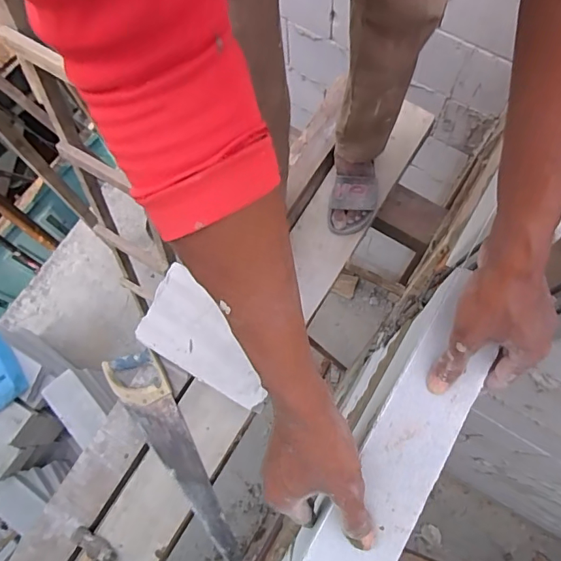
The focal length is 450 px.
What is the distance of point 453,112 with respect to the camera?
1.51m

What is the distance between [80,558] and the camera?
964 millimetres

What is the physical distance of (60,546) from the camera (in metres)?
1.00

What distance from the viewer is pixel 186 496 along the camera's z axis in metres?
1.00

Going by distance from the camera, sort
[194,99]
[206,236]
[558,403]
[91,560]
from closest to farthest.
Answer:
[194,99]
[206,236]
[558,403]
[91,560]

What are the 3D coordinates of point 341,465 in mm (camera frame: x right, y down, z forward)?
(49, 148, 347)

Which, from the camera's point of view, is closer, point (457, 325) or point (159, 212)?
point (159, 212)

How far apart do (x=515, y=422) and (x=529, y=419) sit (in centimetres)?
4.9

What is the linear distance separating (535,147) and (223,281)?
0.23 metres

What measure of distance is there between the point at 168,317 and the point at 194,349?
94mm

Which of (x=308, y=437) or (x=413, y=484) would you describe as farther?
(x=413, y=484)

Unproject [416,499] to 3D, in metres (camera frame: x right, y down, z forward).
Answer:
(0.124, 0.200, 0.388)

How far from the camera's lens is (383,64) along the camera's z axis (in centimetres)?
77.7

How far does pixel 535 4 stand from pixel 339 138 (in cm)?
76.9

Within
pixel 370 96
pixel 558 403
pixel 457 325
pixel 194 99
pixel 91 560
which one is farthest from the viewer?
pixel 91 560

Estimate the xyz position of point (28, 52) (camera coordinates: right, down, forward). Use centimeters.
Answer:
(-72.1, -64.8, 140.1)

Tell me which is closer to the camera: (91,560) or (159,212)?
(159,212)

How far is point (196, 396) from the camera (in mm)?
1057

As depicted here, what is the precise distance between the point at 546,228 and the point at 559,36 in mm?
118

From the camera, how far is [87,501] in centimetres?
102.5

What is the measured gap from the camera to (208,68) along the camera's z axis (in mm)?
261

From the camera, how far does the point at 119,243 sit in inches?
86.04

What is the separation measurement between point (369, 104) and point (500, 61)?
622mm
